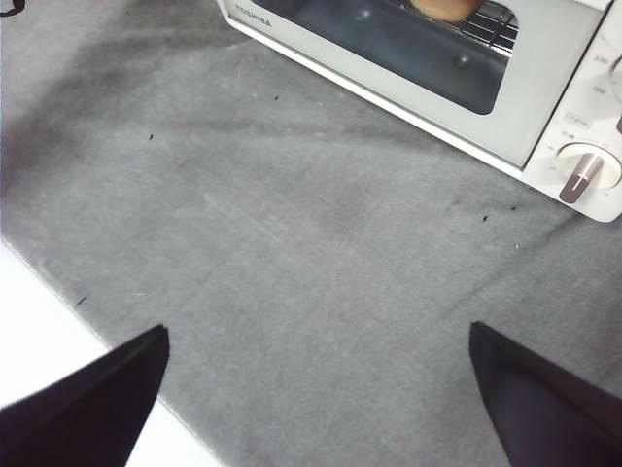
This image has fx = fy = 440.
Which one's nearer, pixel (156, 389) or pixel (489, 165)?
pixel (156, 389)

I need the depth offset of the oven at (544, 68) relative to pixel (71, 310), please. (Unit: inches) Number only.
-5.4

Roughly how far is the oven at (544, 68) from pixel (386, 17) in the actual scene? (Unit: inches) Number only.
7.7

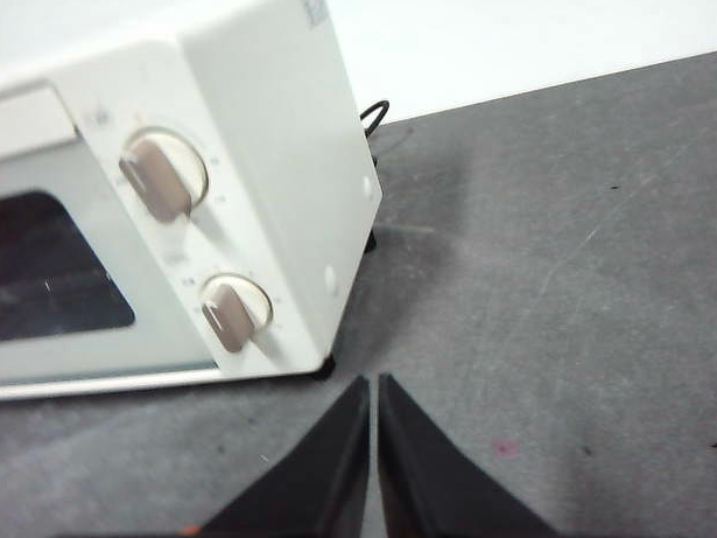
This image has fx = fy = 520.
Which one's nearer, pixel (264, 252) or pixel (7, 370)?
pixel (264, 252)

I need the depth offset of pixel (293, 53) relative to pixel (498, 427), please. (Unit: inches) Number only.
1.6

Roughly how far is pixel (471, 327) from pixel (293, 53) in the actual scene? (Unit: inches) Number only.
7.6

